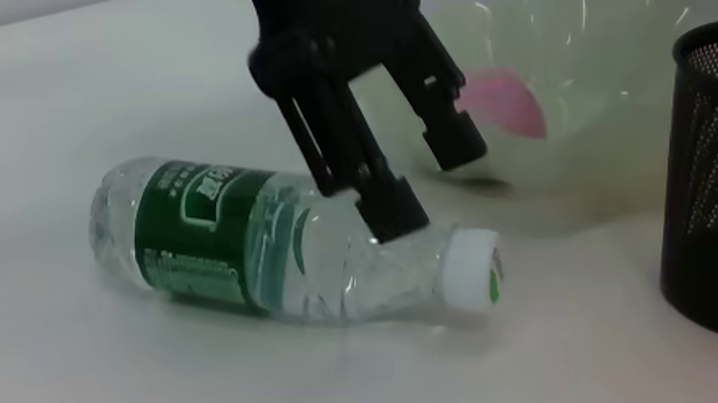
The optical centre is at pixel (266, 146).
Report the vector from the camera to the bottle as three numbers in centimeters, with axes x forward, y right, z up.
40.0, -0.7, -3.8
